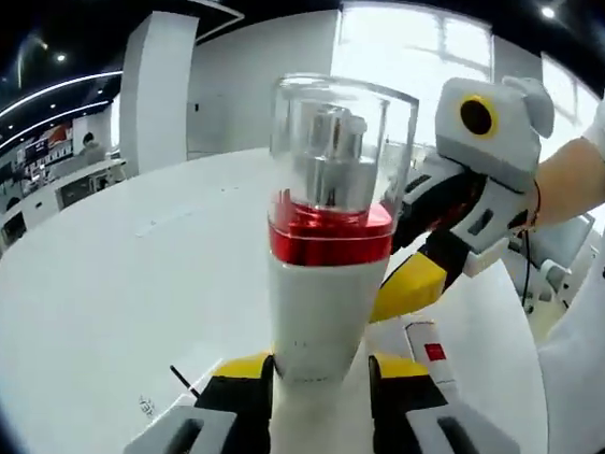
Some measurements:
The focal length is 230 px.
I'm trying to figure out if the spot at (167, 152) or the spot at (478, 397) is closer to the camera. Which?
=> the spot at (478, 397)
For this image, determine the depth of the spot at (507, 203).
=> 9.6 cm
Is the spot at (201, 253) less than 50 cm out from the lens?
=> yes
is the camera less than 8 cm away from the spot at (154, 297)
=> no
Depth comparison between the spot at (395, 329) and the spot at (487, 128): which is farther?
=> the spot at (395, 329)
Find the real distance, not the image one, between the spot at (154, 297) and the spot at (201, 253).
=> 9.3 cm
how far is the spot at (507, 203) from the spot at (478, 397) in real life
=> 15.3 cm
